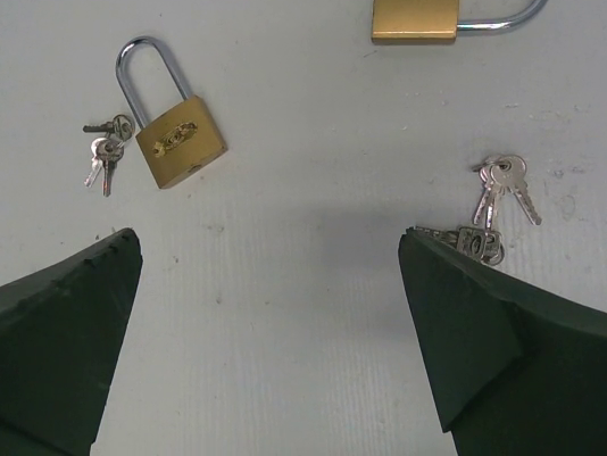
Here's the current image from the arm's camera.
Which vertical rule-of-thirds line is the brass padlock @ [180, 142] nearer to: left or right?
[A] left
[B] right
[A]
If the robot shifts sideways to the camera's left, does it go toward or away from the key @ [109, 151]?
[A] toward
[B] away from
[A]
Turned upside down by a half turn, would the image show the brass padlock in its right half?
[A] no
[B] yes
[B]
